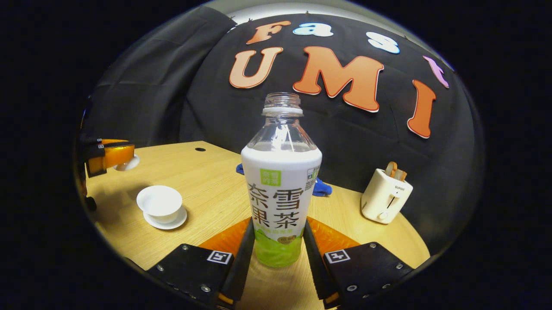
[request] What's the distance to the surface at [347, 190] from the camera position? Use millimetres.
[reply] 530
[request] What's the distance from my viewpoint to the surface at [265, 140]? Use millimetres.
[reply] 87
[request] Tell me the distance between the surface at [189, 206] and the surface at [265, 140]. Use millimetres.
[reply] 282
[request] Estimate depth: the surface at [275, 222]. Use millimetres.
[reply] 93
